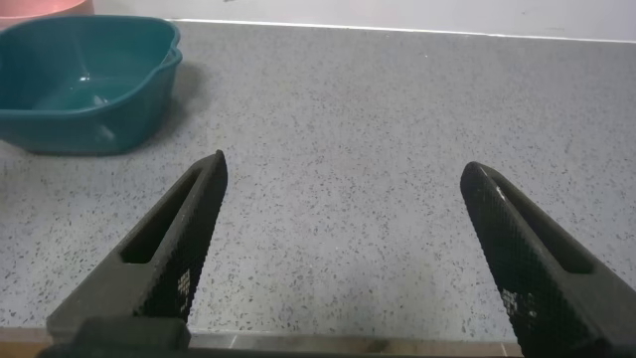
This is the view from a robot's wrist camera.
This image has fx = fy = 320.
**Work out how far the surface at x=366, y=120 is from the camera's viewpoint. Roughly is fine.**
That's 41 centimetres.

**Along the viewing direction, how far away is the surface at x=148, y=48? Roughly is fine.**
About 42 centimetres from the camera.

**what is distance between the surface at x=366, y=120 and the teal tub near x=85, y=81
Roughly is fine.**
My estimate is 38 centimetres.

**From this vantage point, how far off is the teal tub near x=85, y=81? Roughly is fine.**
Approximately 44 centimetres.

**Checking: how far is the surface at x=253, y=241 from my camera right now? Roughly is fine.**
About 28 centimetres.

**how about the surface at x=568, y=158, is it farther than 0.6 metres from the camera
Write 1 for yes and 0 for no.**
0

